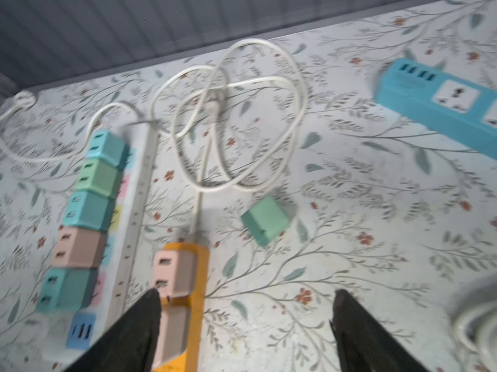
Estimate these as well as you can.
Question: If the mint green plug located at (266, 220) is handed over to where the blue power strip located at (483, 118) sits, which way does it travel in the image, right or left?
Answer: right

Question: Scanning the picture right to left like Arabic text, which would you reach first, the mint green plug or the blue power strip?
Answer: the blue power strip

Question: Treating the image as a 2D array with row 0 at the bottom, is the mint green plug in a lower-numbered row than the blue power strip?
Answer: yes

